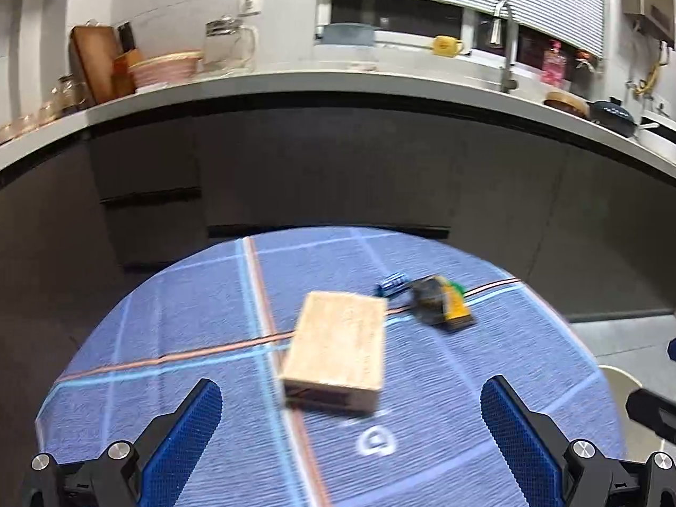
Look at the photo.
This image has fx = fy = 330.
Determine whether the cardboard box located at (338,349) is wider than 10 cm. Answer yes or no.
No

